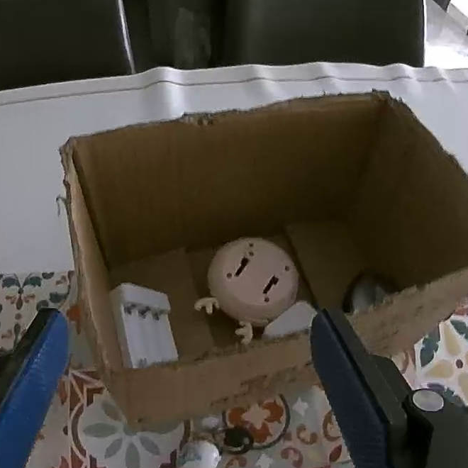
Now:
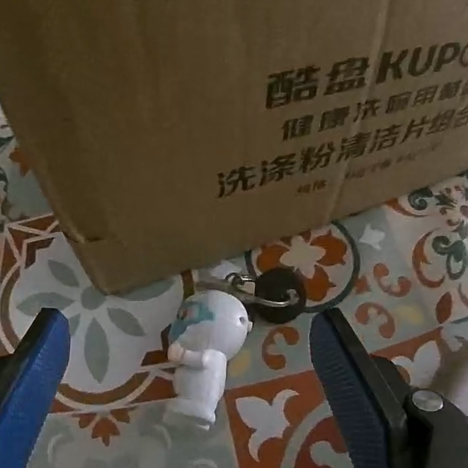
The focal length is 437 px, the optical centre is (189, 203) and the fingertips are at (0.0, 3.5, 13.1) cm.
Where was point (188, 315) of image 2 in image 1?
[187, 454]
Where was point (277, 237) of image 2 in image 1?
[242, 404]
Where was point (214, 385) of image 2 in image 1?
out of view
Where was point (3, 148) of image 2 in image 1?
[61, 304]
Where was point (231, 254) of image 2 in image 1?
[214, 411]
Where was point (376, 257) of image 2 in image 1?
[300, 420]
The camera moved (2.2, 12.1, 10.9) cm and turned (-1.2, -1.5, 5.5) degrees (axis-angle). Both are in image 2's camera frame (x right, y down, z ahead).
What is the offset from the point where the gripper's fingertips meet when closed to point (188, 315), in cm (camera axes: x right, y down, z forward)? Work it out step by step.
Same point in image 1: (187, 454)
Lens distortion: too large to triangulate
Depth by eye ≈ 14.7 cm
Right of the camera = (x − centre x) × depth ÷ focal length = (188 − 189) × 14.7 ÷ 437 = 0.0 cm
Down from the camera = (y − centre y) × depth ÷ focal length = (315 − 203) × 14.7 ÷ 437 = 3.8 cm
From the fingertips = (right, down, depth) − fingertips = (0.0, 3.8, 14.7) − (0.0, 3.5, 13.1) = (0.0, 0.3, 1.6) cm
If I closed now, would that point be between the fingertips? maybe
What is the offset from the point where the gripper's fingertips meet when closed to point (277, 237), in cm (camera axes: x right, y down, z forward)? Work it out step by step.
Same point in image 1: (242, 404)
Lens distortion: too large to triangulate
Depth by eye ≈ 18.1 cm
Right of the camera = (x − centre x) × depth ÷ focal length = (277 − 189) × 18.1 ÷ 437 = 3.6 cm
Down from the camera = (y − centre y) × depth ÷ focal length = (237 − 203) × 18.1 ÷ 437 = 1.4 cm
From the fingertips = (right, down, depth) − fingertips = (3.6, 1.4, 18.1) − (0.0, 3.5, 13.1) = (3.6, -2.1, 5.0) cm
If I closed now, would that point be between the fingertips? no
